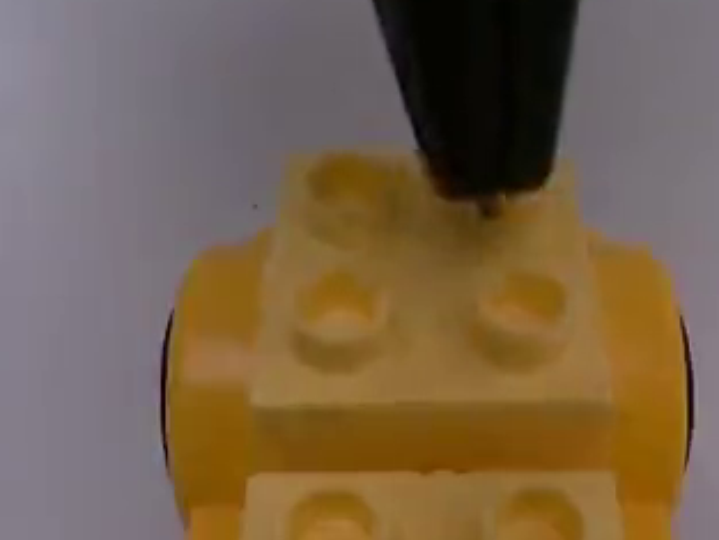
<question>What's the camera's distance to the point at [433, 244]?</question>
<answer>8.9 centimeters</answer>
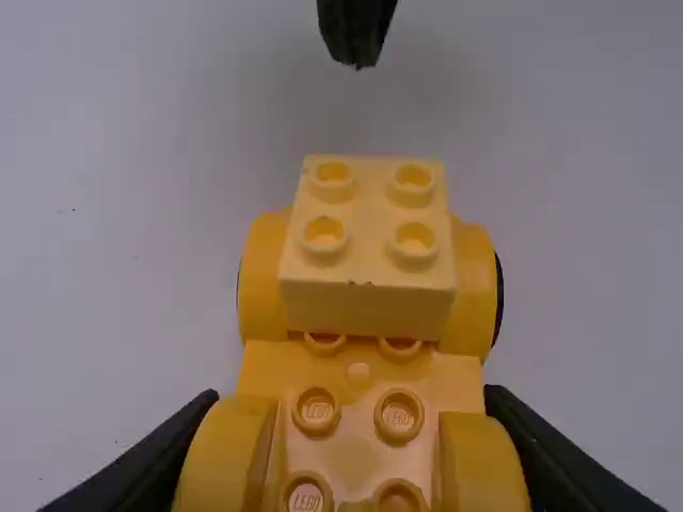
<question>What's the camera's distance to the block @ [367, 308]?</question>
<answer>7.7 centimeters</answer>
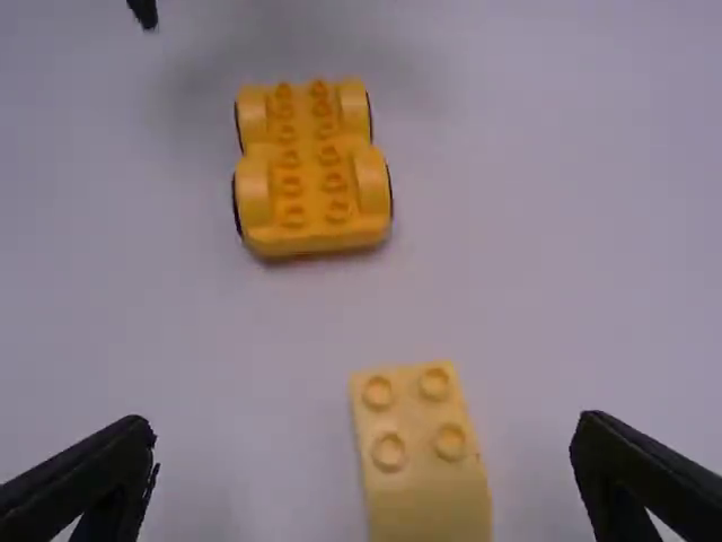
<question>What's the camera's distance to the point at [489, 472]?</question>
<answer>13.2 centimeters</answer>
